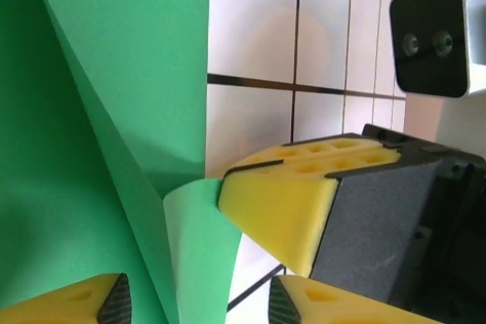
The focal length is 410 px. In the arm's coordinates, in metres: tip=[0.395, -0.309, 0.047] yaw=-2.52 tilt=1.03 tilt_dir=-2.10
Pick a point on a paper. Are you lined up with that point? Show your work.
Paper: pixel (59, 9)
Going straight down, the gripper lands at: (93, 260)
Gap right in the image ≈ -0.009 m
Gap up in the image ≈ 0.066 m
Image right, in the arm's axes = (cos(yaw), sin(yaw)) = (cos(-2.52), sin(-2.52)) = (-0.813, -0.582)
Image up, in the arm's axes = (-sin(yaw), cos(yaw)) = (0.582, -0.813)
Move = gap right × image right + gap up × image up = -0.009 × (-0.813, -0.582) + 0.066 × (0.582, -0.813) = (0.046, -0.048) m
Target = tip + move = (0.395, -0.309) + (0.046, -0.048) = (0.441, -0.357) m
Distance to move = √(0.046² + (-0.048)²) = 0.066 m
Lined up (within 0.02 m)? 0.066 ≥ 0.02, so no
